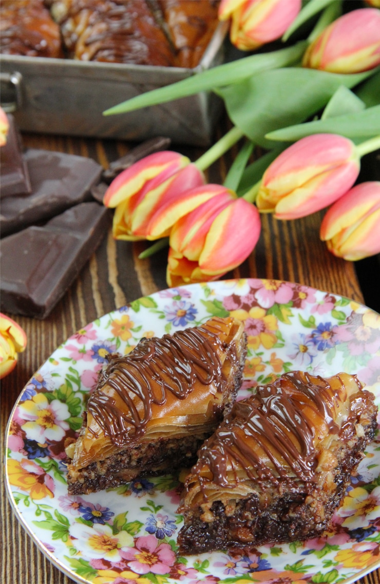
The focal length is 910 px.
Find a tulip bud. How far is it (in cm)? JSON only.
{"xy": [308, 176], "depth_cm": 42.3}
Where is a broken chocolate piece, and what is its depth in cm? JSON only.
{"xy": [135, 156], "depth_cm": 52.2}
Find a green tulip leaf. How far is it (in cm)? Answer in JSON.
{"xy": [213, 77], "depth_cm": 46.8}
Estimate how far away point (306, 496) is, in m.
0.337
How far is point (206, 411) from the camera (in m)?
0.363
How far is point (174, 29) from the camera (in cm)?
55.0
